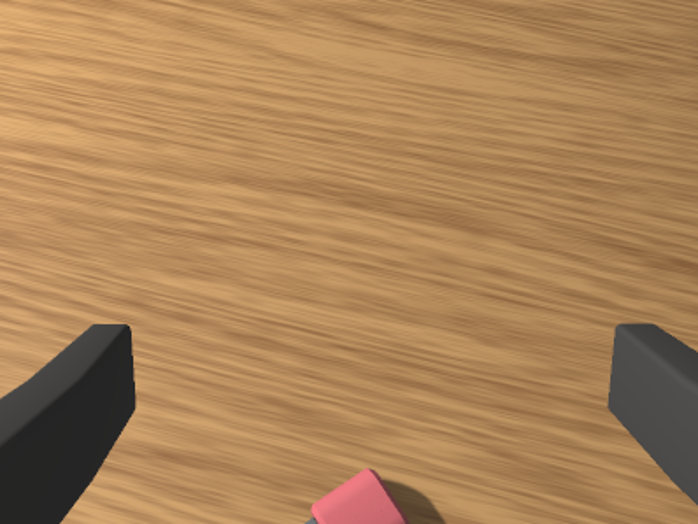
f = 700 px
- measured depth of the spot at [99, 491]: 38 centimeters
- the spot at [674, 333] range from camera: 44 centimeters
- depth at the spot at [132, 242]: 45 centimeters
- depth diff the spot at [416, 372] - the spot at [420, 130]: -8 centimeters
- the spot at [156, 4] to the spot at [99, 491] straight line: 37 centimeters
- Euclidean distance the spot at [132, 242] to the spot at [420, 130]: 22 centimeters
